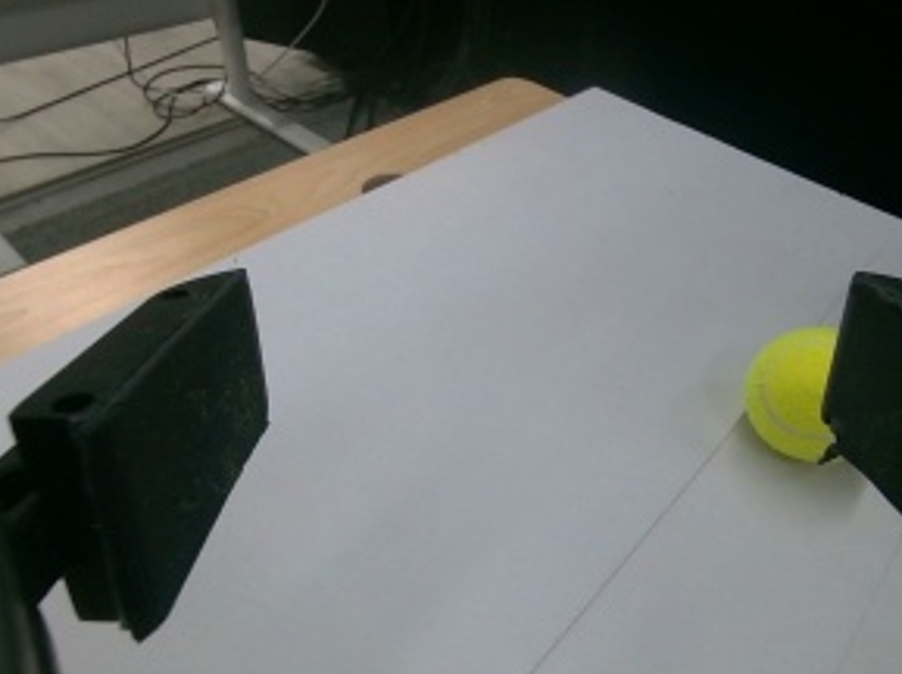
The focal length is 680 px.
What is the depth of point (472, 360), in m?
0.38
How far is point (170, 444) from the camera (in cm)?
7.6
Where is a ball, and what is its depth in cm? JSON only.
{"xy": [788, 394], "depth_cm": 31.6}
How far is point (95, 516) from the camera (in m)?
0.07
